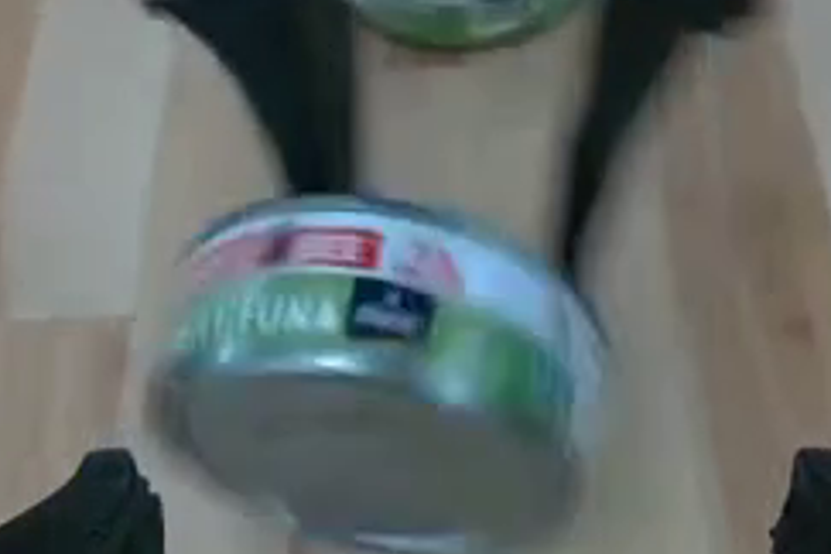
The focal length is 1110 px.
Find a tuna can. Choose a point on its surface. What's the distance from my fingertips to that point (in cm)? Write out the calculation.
Where the fingertips would meet: at (468, 511), depth ≈ 11.0 cm
Tuna can: at (381, 371), depth ≈ 18.2 cm
Forward = object depth − fingertip depth = 18.2 − 11.0 = 7.2 cm
Right of the fingertips ≈ -0.8 cm
Down from the fingertips ≈ -1.0 cm
Distance = √(forward² + right² + down²) = √(7.2² + (-0.8)² + (-1.0)²) = 7.3 cm
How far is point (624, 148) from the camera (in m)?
0.209
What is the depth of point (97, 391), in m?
0.275
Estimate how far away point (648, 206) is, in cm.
29.0
